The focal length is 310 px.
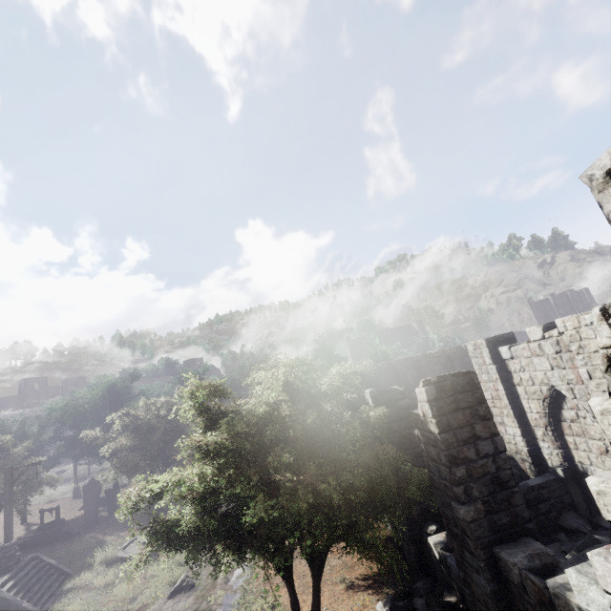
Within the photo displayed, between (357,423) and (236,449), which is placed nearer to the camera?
(236,449)

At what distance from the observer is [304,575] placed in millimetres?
11836

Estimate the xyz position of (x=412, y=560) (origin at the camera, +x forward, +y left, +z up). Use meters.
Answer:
(10.17, -3.58, -8.50)

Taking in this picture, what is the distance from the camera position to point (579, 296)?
56125 millimetres

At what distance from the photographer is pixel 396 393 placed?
439 inches

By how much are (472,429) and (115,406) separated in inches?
1555

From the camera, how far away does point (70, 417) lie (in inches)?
1294

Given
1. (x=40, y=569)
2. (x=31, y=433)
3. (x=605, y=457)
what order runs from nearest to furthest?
(x=605, y=457), (x=40, y=569), (x=31, y=433)

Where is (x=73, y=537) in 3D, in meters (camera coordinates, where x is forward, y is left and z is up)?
(23.14, 17.61, -17.54)

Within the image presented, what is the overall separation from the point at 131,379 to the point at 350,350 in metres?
46.7

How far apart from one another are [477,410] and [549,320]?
2407 inches

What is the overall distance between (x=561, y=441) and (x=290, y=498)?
9.76 m

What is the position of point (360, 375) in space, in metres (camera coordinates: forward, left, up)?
(16.53, -2.97, -3.80)

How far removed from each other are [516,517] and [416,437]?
2275mm

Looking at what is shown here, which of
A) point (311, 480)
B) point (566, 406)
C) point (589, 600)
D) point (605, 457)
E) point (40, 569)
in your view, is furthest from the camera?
point (40, 569)

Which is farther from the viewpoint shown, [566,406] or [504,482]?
[566,406]

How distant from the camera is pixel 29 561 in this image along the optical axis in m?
15.8

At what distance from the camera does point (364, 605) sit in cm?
939

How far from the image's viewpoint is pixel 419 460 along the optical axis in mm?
10586

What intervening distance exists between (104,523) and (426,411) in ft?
100.0

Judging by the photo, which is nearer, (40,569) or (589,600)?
(589,600)

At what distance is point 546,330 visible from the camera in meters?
9.59

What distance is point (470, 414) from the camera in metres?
6.57
